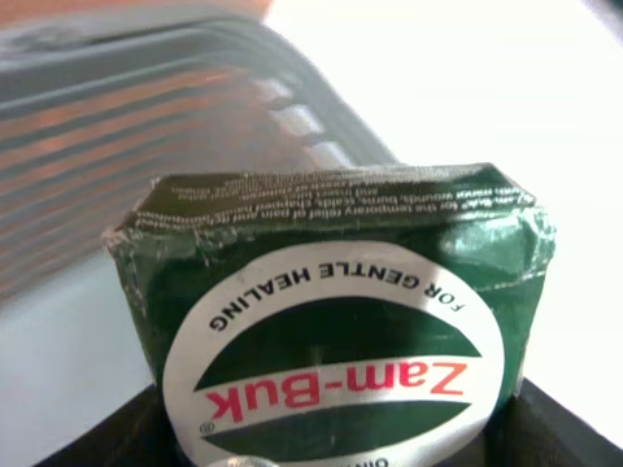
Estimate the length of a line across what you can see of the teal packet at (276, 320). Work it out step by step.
Physical size: about 6.3 cm
Edge pixels: (135, 324), (533, 313)
Size in pixels = sqrt((533 - 135)^2 + (324 - 313)^2) = 398 px
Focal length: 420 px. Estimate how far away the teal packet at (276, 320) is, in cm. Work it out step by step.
Depth = focal length * physical size / size in pixels = 420 * 6.3 / 398 = 6.6 cm
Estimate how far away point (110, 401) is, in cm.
35.0
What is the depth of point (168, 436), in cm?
7.8
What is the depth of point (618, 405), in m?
0.52
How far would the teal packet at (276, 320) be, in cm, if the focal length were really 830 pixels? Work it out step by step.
Depth = focal length * physical size / size in pixels = 830 * 6.3 / 398 = 13.1 cm
